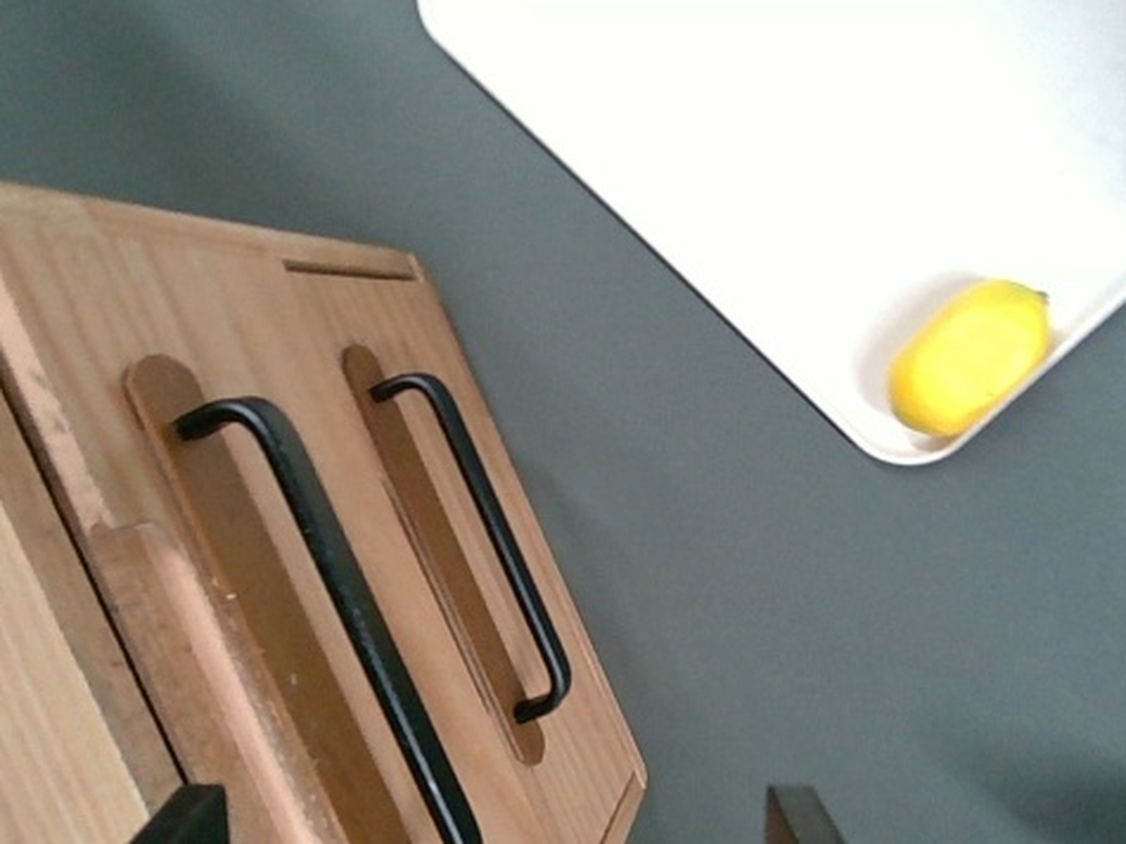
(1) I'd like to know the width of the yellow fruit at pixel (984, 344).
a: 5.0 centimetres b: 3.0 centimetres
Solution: a
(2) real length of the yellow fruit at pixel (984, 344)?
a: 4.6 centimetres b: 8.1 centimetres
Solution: b
